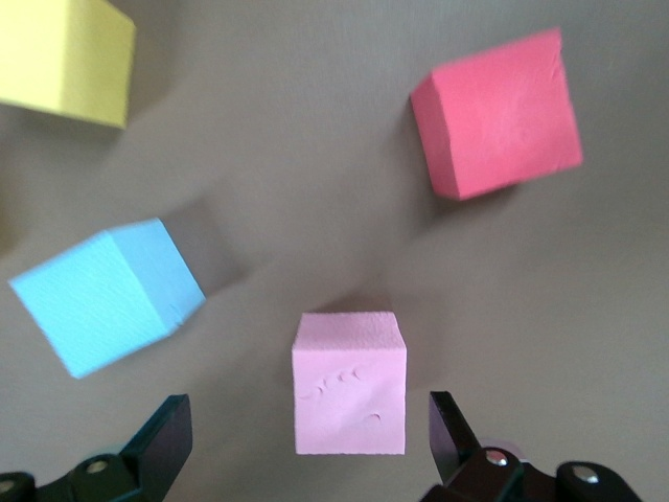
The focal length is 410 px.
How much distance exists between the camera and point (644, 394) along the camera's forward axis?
27.3 cm

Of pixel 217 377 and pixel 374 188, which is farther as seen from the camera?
pixel 217 377

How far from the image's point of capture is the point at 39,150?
0.251m

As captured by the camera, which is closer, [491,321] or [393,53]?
[393,53]

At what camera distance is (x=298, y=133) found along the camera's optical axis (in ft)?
0.806

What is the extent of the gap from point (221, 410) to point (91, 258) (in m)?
0.139

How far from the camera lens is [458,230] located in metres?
0.254

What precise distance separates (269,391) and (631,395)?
24.8 centimetres

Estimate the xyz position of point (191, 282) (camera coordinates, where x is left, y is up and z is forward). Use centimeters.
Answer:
(9.3, -1.9, 26.0)

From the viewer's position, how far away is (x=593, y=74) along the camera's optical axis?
0.236 metres

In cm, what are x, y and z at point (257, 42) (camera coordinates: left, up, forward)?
(4.7, 12.4, 23.7)

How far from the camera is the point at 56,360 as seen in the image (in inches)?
10.79

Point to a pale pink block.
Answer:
[350, 384]

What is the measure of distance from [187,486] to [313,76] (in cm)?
29.5

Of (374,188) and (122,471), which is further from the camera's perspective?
(374,188)

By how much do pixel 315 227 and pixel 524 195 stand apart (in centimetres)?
13.1

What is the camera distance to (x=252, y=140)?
9.74 inches

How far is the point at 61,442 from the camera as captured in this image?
286mm
